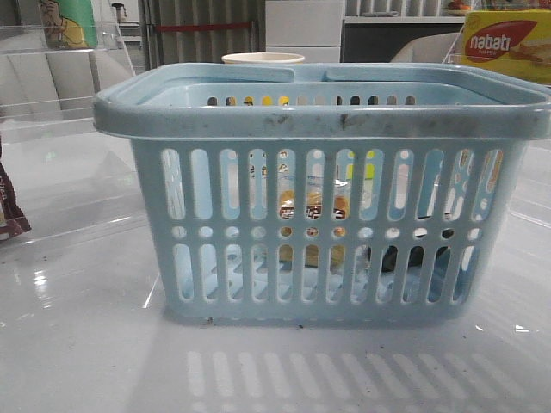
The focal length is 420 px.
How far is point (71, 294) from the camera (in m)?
0.387
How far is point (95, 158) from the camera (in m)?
0.746
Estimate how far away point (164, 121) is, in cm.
24.7
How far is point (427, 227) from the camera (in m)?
0.299
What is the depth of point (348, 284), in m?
0.322
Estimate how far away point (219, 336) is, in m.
0.336
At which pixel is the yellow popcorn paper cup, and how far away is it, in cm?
(260, 58), 68.0 cm
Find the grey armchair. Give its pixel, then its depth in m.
(434, 47), 1.628 m
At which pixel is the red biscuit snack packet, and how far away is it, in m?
(14, 221), 0.469 m
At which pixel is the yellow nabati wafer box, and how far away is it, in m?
(513, 42), 0.591 m
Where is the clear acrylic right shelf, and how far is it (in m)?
(455, 57), 0.666 m
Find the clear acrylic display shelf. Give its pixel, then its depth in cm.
(71, 176), 66.4 cm
